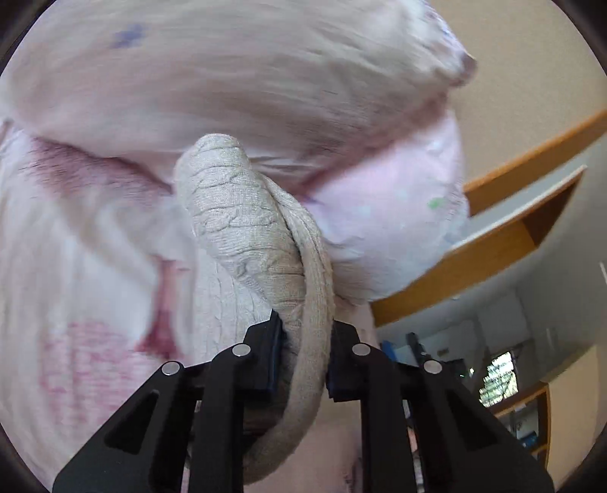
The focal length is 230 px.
<question>distance from camera to the surface at (277, 333)?
A: 19 millimetres
B: 41 millimetres
C: 87 millimetres
D: 186 millimetres</question>
<answer>C</answer>
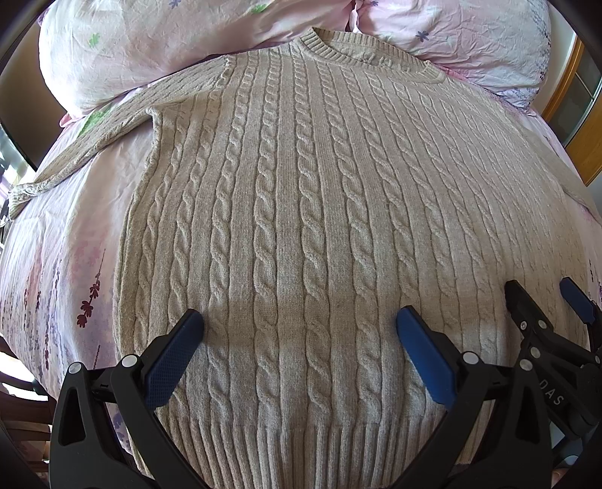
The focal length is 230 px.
<question>distance from camera to the surface at (187, 226)?
A: 585 millimetres
B: 125 millimetres
C: 270 millimetres</question>
<answer>B</answer>
